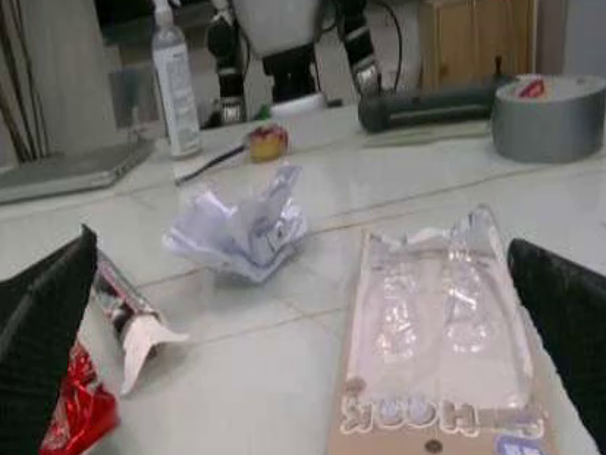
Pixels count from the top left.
Operator: distance from camera to pixel [590, 128]? Measure in inches. Return JSON.
Robot: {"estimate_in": 19.8}
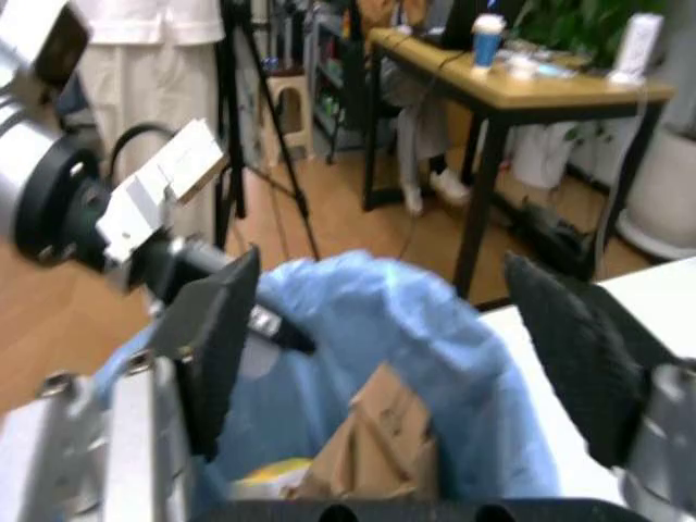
Operator: distance from camera to pixel [91, 213]? Measure in inches. Return JSON.
Robot: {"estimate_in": 10.7}
